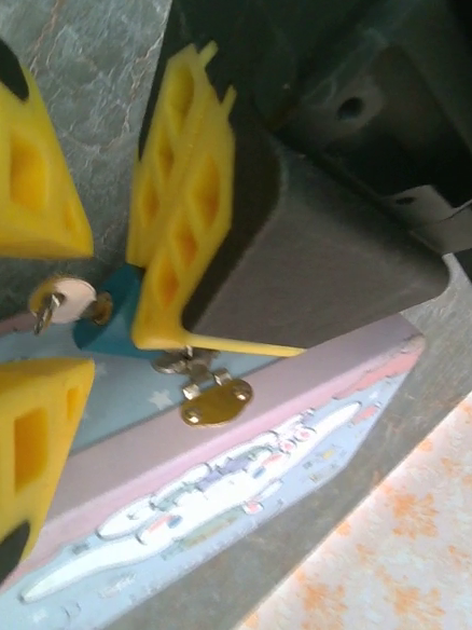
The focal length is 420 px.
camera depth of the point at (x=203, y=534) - 17.8 cm
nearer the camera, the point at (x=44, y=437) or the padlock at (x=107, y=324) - the point at (x=44, y=437)
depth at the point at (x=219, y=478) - 14.8 cm
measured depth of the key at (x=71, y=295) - 9.3 cm
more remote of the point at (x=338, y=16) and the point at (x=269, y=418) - the point at (x=269, y=418)
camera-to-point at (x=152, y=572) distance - 17.4 cm
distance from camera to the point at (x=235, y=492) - 16.6 cm
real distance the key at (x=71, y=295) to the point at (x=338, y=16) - 7.5 cm
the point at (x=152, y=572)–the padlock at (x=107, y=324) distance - 12.9 cm
